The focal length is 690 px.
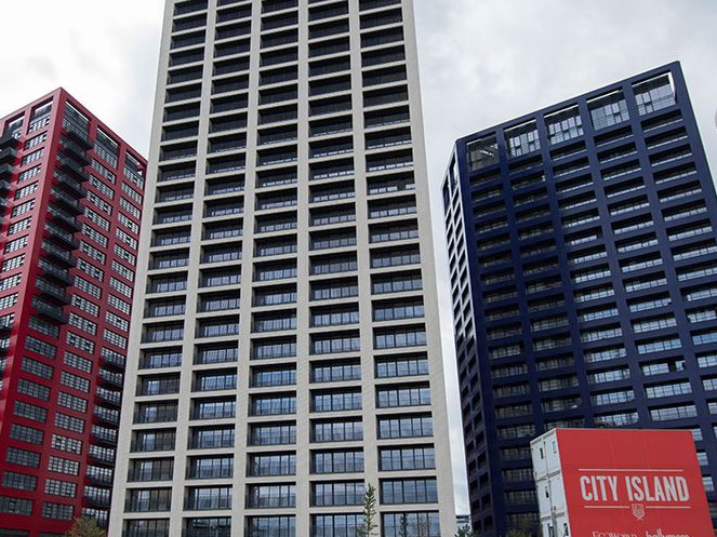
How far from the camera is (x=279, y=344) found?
70.2 metres

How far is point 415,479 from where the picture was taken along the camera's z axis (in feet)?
201

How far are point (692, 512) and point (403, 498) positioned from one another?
22.3 meters

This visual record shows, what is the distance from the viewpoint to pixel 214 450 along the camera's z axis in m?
65.7

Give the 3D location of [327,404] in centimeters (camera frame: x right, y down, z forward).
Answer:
(-319, 1312, 6647)

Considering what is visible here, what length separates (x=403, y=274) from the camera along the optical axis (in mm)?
70521

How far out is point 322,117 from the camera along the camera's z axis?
262 feet

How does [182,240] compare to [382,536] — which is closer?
[382,536]

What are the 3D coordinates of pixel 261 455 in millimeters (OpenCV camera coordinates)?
(-9337, 17692, 64778)

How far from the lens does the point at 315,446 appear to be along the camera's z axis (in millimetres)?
63774

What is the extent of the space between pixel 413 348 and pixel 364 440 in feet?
32.5

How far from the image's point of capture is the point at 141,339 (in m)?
71.9

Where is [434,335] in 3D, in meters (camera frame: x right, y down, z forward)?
(6.99, 6.43, 66.83)

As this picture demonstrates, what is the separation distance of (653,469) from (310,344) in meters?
32.3

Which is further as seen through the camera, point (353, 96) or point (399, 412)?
point (353, 96)

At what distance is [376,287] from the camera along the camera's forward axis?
7034 centimetres

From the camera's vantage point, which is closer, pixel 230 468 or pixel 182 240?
pixel 230 468

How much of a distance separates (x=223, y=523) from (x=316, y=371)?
54.3 feet

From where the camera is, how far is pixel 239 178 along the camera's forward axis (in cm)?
7922

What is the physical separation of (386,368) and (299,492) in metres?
14.1

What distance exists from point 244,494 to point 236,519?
229cm
